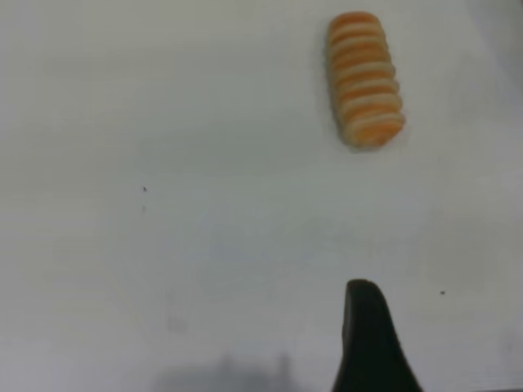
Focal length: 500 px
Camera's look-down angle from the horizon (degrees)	72 deg
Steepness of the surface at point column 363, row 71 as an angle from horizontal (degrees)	12 deg
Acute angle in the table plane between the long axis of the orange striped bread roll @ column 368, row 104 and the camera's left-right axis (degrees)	85 deg
